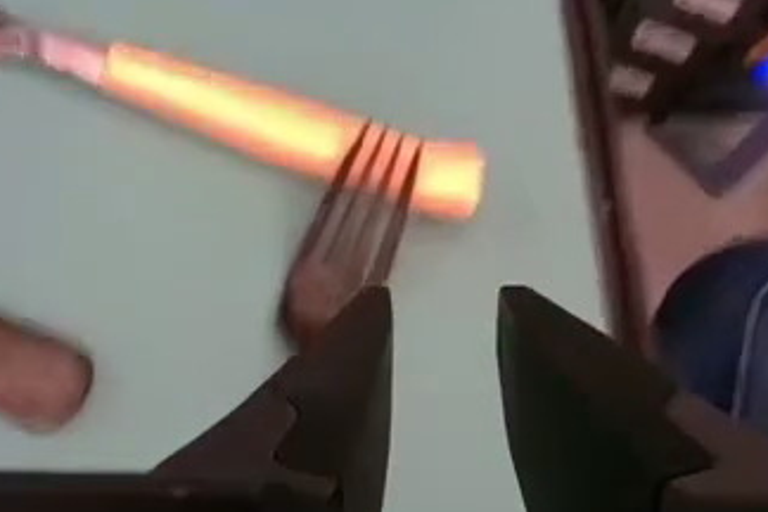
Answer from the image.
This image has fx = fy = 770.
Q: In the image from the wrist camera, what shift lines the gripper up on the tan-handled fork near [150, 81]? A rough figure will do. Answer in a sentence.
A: The offset is 7 centimeters to the left and 1 centimeter up.
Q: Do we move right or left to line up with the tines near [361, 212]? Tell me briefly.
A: Should be left.
